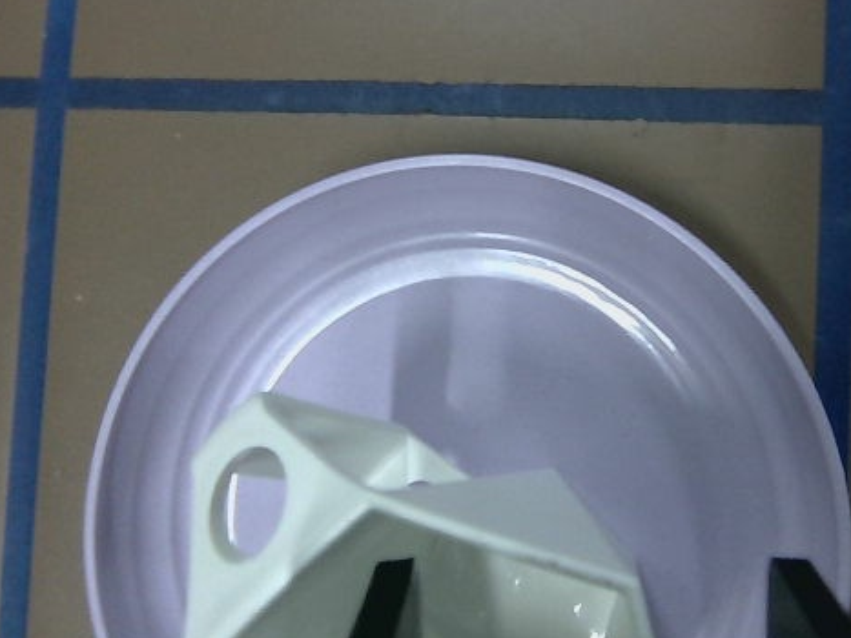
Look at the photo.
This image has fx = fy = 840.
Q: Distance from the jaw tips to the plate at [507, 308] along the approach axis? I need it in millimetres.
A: Estimated 82 millimetres.
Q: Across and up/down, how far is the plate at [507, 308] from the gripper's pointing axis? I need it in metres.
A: Aligning the claw with the plate at [507, 308] in the end effector's frame takes 0.020 metres left and 0.043 metres up.
